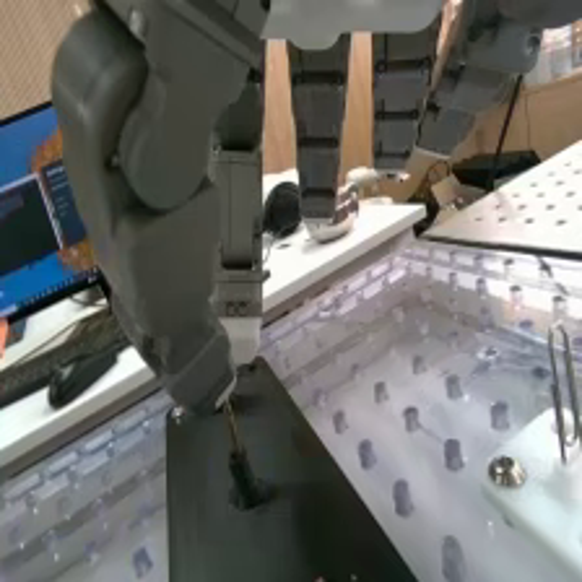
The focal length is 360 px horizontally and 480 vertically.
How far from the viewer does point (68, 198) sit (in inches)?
32.33

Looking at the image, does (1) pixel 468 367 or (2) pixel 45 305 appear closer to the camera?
(1) pixel 468 367

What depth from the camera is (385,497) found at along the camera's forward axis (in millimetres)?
133

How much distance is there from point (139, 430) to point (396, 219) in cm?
56.3

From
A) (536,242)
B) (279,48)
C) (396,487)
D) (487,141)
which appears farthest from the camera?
(487,141)

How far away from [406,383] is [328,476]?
64mm

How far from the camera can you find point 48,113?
805mm

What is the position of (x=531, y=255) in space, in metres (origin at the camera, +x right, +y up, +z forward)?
(0.159, 0.017, 0.237)

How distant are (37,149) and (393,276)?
2.864 ft

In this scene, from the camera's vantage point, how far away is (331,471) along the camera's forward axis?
140mm

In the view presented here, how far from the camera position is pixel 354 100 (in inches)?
111.75

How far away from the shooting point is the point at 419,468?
13.7cm

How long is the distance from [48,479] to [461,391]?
261mm

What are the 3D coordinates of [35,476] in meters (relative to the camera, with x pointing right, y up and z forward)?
(-0.181, -0.098, 0.246)

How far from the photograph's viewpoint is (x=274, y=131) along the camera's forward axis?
2542 mm

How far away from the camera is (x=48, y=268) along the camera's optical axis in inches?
32.36

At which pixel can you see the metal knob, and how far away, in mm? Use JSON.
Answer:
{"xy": [507, 471], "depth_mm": 113}

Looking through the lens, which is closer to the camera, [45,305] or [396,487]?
[396,487]

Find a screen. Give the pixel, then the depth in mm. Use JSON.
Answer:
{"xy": [32, 235], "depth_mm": 812}
